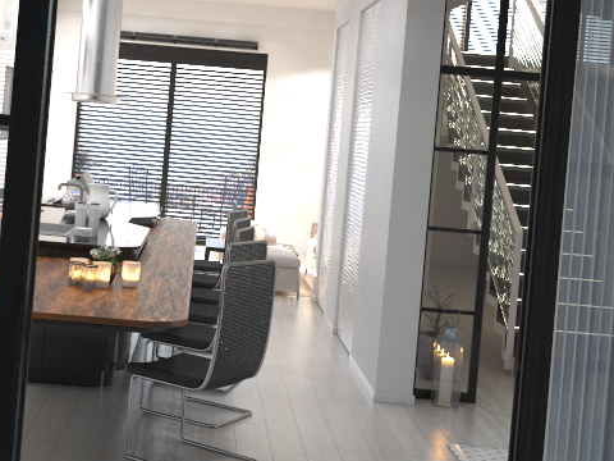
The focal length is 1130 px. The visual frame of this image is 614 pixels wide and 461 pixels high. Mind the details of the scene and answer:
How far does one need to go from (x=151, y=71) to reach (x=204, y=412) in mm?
9558

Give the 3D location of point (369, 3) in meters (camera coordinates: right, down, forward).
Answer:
(0.49, -1.79, 8.93)

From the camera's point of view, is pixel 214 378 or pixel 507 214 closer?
pixel 214 378

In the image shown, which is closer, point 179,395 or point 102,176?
point 179,395

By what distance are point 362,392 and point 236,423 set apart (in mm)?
1347

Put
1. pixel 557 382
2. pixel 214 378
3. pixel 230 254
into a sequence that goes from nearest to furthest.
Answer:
1. pixel 557 382
2. pixel 214 378
3. pixel 230 254

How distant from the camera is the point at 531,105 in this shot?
1614 cm

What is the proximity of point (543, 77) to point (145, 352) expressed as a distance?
3.90m

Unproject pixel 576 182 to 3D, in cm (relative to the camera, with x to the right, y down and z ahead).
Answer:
(64, -12, 278)

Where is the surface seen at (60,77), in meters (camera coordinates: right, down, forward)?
(-3.36, -2.08, 15.17)

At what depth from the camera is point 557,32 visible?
3002 mm

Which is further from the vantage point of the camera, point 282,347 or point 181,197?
point 181,197

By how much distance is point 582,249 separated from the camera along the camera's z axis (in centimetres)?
279

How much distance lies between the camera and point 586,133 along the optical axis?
9.14 feet

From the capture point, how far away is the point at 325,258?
10902mm

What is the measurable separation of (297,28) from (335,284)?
6507mm

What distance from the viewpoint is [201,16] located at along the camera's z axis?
1521cm

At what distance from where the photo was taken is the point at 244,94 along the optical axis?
15784 mm

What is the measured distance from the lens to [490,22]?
7388 millimetres

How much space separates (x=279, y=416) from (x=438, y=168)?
194 centimetres

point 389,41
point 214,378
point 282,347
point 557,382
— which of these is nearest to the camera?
point 557,382

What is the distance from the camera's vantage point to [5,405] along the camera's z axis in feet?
9.73

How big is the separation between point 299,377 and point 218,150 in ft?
27.4
